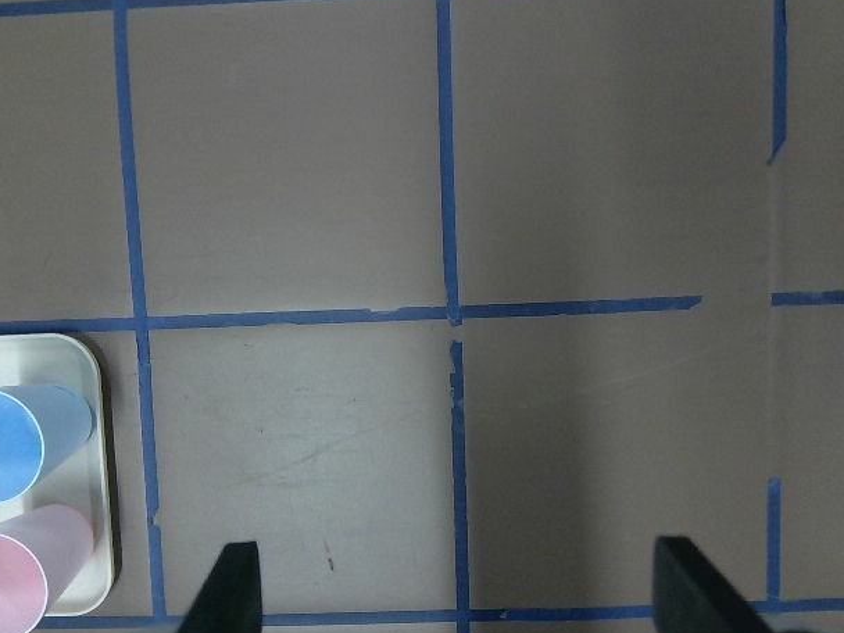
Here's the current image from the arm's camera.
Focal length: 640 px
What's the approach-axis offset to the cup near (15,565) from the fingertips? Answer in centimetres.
about 28.3 cm
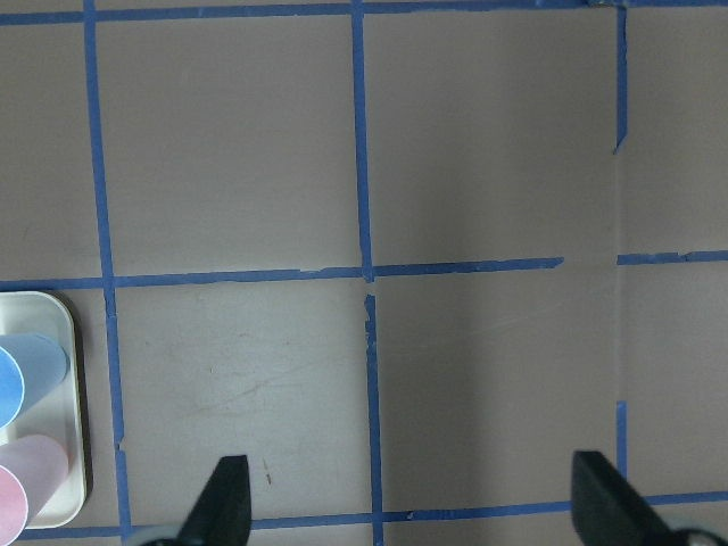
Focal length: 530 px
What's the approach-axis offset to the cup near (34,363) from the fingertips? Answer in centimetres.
about 27.0 cm
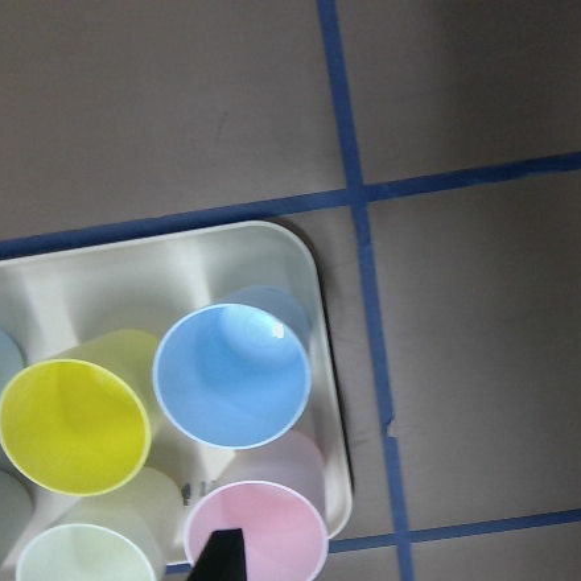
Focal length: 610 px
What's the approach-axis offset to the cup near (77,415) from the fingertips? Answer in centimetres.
about 18.5 cm
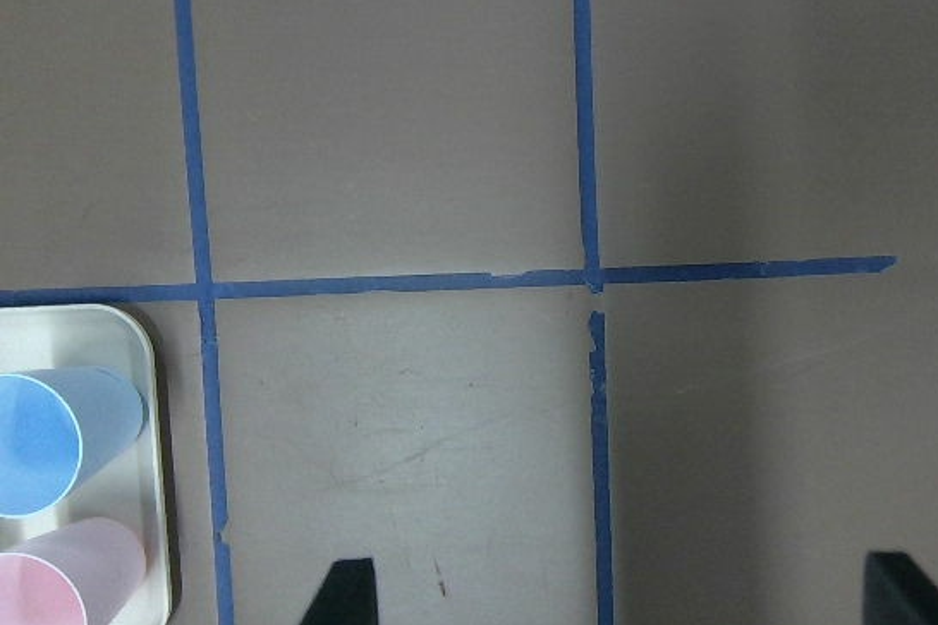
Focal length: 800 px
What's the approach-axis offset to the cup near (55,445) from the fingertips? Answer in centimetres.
about 31.1 cm
